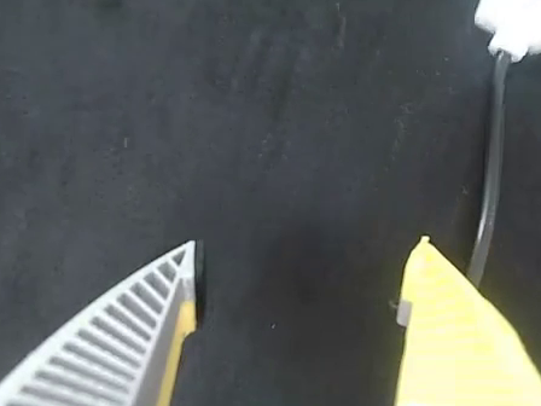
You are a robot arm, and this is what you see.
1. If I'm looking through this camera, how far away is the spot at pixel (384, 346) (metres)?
0.180 metres
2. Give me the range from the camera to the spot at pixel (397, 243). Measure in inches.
7.2 inches
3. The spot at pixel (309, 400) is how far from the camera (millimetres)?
176 millimetres
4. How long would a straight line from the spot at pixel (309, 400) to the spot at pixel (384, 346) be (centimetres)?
2.9 centimetres
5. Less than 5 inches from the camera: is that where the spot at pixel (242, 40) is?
no
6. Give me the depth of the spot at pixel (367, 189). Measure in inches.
7.1 inches
